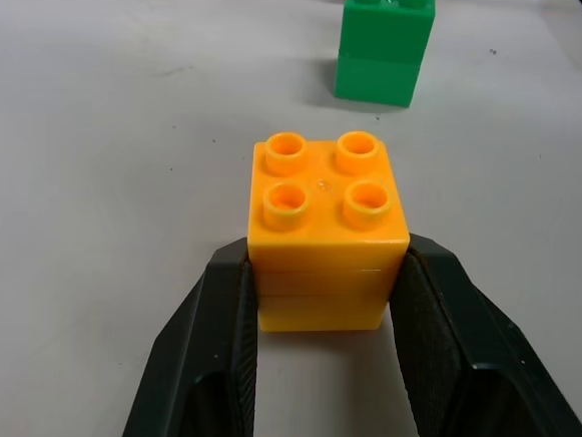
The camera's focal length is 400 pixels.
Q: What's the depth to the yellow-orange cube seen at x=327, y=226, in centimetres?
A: 8.1 centimetres
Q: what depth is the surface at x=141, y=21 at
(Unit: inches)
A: 8.3 inches
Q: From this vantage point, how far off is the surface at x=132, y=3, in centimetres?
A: 22.3 centimetres
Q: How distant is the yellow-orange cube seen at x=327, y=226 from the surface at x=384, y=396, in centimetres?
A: 4.1 centimetres
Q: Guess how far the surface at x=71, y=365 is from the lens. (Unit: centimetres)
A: 9.6 centimetres
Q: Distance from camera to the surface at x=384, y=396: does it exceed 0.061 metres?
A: yes
